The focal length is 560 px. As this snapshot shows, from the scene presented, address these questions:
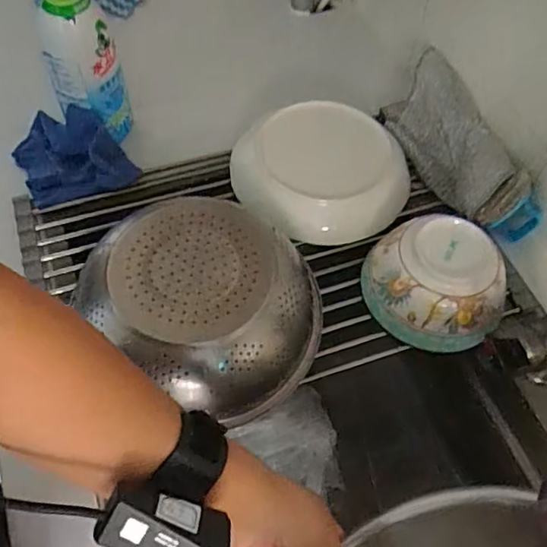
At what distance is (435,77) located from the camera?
639mm

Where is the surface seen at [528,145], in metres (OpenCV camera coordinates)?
(0.256, -0.129, 0.564)

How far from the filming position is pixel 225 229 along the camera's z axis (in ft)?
1.636

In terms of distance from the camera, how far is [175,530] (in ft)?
0.987

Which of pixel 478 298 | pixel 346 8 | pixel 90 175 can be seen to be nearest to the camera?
pixel 478 298

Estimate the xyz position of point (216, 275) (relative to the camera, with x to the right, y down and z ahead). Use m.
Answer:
(-0.048, 0.002, 0.472)

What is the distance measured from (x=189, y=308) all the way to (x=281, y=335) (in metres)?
0.079

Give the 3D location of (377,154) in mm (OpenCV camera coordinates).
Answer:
(111, -126, 595)

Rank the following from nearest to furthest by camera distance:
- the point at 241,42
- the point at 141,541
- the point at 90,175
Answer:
the point at 141,541
the point at 90,175
the point at 241,42

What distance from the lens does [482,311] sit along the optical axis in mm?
501

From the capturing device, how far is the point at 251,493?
36.8 centimetres

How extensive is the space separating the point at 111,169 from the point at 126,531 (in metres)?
0.407

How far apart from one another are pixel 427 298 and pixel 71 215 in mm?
374

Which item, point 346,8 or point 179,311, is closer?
point 179,311

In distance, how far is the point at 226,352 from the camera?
0.446 metres

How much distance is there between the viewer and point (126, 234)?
1.639 ft

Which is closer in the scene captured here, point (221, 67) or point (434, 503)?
point (434, 503)

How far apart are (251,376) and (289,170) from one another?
230 millimetres

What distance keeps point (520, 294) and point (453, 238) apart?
4.33 inches

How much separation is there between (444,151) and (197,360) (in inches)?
14.93

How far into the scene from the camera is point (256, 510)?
36.6 centimetres

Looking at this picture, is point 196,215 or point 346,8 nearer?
point 196,215

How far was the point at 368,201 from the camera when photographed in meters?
0.584
